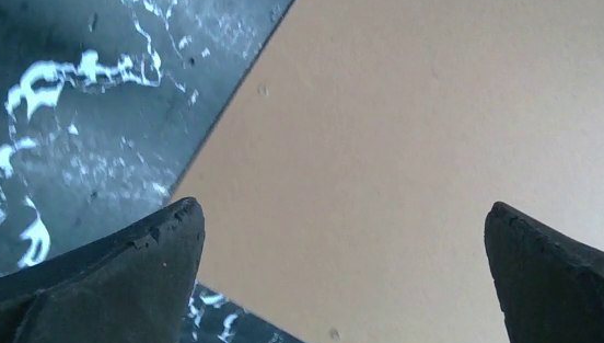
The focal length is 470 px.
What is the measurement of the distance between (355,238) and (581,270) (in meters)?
0.187

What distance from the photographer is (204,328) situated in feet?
1.001

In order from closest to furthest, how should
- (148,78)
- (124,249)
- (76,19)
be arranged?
(124,249) → (76,19) → (148,78)

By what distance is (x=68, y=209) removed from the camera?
0.237m

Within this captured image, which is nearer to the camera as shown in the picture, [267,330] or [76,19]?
[76,19]

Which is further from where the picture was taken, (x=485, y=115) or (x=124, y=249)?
(x=485, y=115)

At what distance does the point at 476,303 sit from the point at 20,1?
0.269 metres

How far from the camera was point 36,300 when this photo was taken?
0.251ft

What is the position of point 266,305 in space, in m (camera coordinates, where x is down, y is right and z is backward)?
(0.075, -0.019, -0.274)

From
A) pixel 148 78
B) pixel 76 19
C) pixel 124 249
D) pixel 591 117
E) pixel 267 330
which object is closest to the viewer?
pixel 124 249

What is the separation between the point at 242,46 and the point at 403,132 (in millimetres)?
99

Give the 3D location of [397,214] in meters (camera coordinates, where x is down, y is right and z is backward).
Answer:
(0.024, 0.055, -0.267)

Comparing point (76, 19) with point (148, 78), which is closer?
point (76, 19)

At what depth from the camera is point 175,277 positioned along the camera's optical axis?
0.131 m

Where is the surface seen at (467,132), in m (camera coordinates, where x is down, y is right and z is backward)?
(-0.022, 0.095, -0.262)

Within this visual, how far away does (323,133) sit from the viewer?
265 millimetres

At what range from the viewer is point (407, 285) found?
0.270m

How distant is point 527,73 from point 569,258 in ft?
0.648

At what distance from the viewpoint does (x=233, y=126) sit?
263mm

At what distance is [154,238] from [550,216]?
0.230 metres

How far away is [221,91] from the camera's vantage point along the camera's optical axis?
0.835 feet

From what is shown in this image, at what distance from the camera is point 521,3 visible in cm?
25.6

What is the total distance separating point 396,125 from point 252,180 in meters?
0.086
